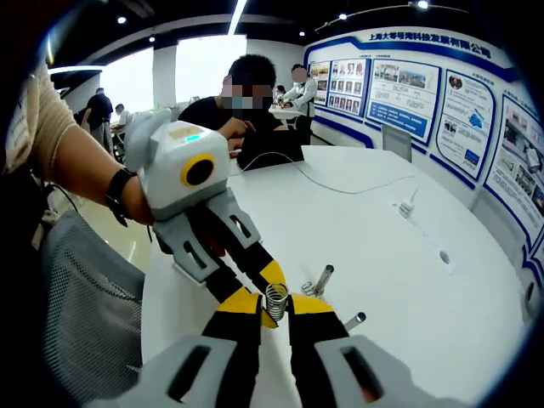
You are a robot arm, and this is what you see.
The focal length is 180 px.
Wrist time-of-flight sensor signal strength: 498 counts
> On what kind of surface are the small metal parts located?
The small metal parts are on a smooth white tabletop.
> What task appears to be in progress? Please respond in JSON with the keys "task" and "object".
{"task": "handling a small part with grippers", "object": "metal coil spring"}
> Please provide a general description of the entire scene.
Two hand-held grippers with yellow-tipped fingers meet over a white table, where a metal coil spring is at the fingertips and small metal cylinders are nearby. A person in dark clothing sits across the table, with other people further back. Display panels with pictures and text line the wall on the right.
> From where this photo was taken, how far away is pixel (217, 184) (centimeters)?
14.5
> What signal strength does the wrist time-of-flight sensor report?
The wrist time-of-flight sensor reports a signal strength of 498 counts.
> Estimate how far from the lens the pins at (323, 279) is. Give it in centimeters.
20.7
